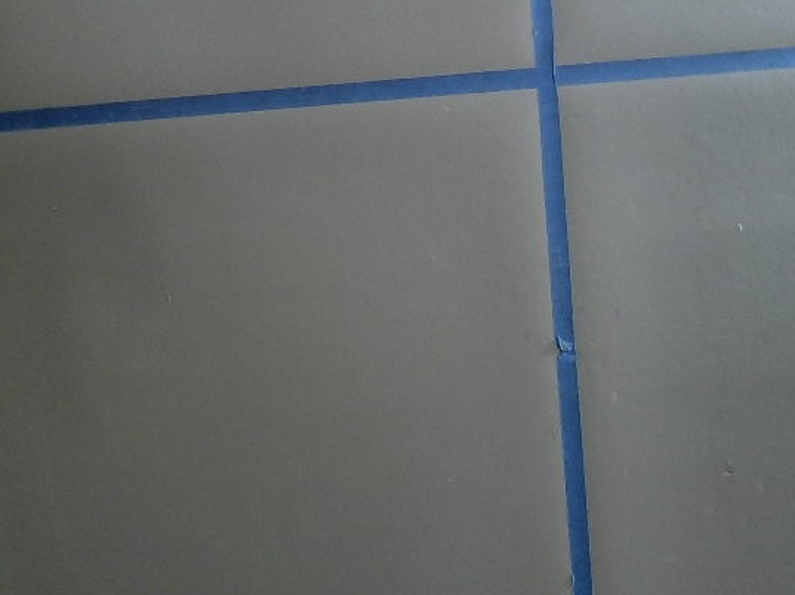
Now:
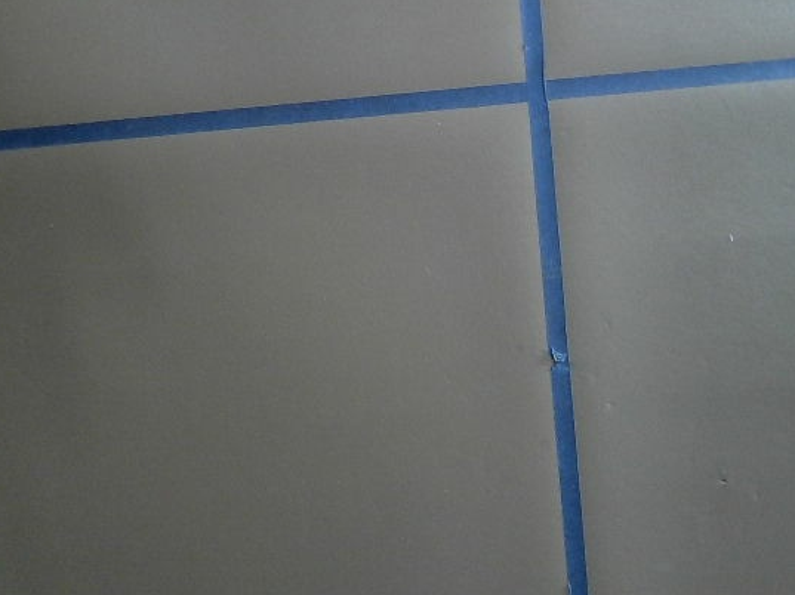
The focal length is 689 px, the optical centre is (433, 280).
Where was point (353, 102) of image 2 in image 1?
[360, 87]
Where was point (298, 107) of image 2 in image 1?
[304, 91]
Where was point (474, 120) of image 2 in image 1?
[482, 106]
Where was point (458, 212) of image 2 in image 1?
[465, 199]
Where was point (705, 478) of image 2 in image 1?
[711, 470]
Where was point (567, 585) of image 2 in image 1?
[571, 576]
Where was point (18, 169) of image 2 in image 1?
[21, 151]
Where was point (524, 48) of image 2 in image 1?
[534, 33]
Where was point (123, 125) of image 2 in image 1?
[127, 107]
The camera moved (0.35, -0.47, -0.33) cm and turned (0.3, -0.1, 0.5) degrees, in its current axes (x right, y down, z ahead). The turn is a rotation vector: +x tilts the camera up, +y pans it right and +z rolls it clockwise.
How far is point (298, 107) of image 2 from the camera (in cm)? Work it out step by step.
Match in image 1: (304, 91)
Lens distortion: small
With the camera's turn undone = (304, 91) rotated by (-0.3, 0.1, -0.5) degrees = (304, 96)
Parallax in y = 96 - 107 = -11 px
Pixels from centre = 96 - 280 = -184 px
Depth = (focal length * move down - pixels from centre * move ahead) / parallax = (689 * (-0.47) - (-184) * (-0.33)) / (-11) = (-323.83 - 60.72) / (-11) = -384.55 / (-11) = 35.0 cm
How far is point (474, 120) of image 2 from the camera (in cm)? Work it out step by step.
Match in image 1: (482, 106)
Lens distortion: small
With the camera's turn undone = (482, 106) rotated by (-0.3, 0.1, -0.5) degrees = (482, 109)
Parallax in y = 109 - 120 = -11 px
Pixels from centre = 109 - 280 = -171 px
Depth = (focal length * move down - pixels from centre * move ahead) / parallax = (689 * (-0.47) - (-171) * (-0.33)) / (-11) = (-323.83 - 56.43) / (-11) = -380.26 / (-11) = 34.6 cm
